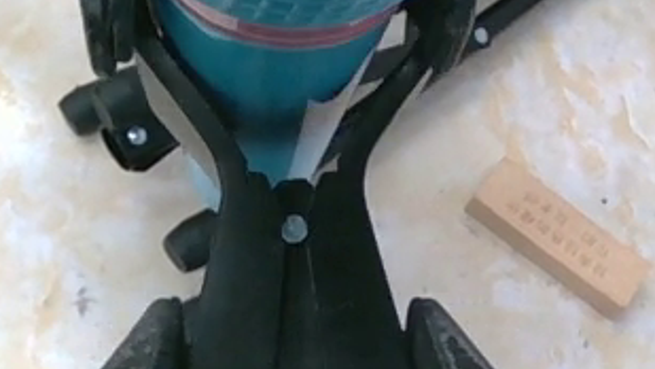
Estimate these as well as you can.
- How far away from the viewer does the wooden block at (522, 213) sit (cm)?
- 37.3 centimeters.
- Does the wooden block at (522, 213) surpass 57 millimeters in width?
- No.
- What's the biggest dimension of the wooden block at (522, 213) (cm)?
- 7.5 centimeters.
